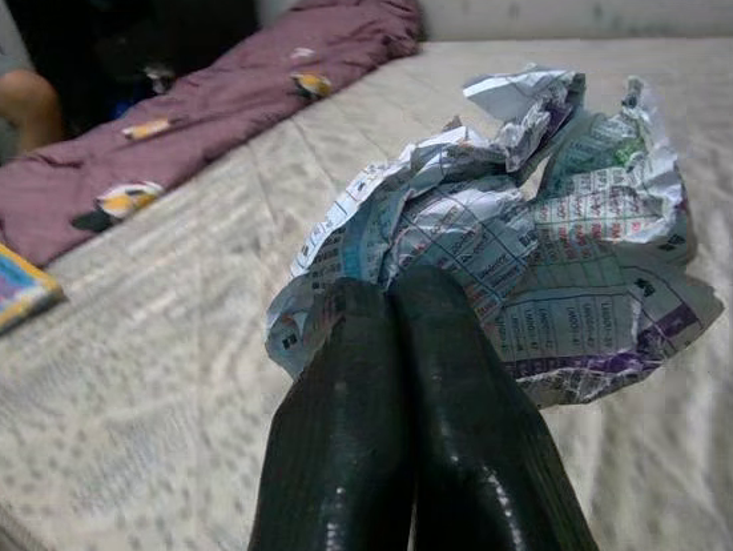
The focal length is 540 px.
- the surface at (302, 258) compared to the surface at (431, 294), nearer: the surface at (431, 294)
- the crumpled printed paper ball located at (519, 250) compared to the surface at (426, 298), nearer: the surface at (426, 298)
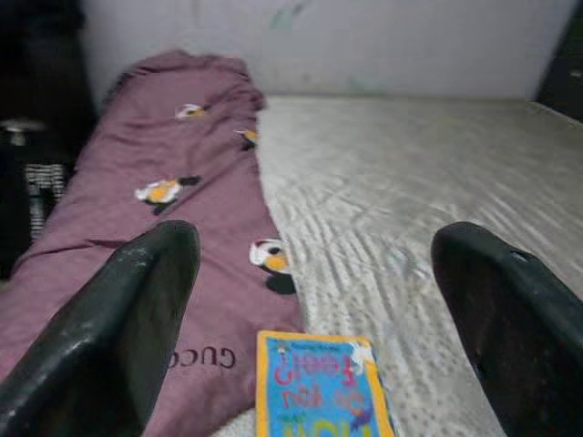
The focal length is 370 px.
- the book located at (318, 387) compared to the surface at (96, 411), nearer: the surface at (96, 411)
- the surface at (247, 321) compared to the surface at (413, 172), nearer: the surface at (247, 321)
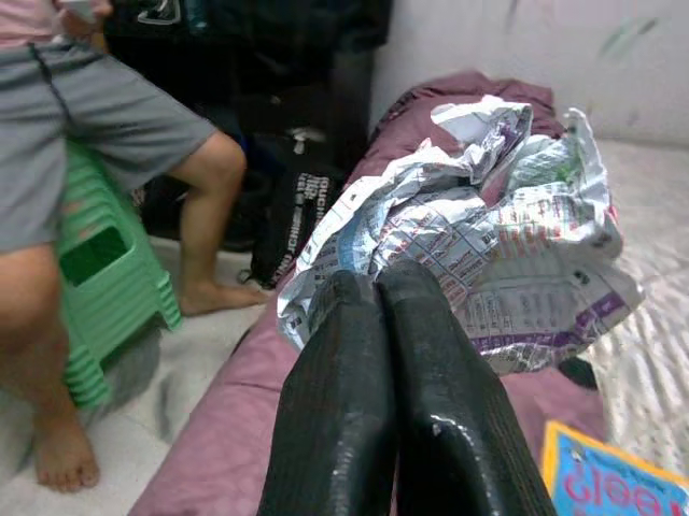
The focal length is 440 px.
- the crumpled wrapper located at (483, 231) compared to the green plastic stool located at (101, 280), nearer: the crumpled wrapper
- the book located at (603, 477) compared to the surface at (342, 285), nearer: the surface at (342, 285)
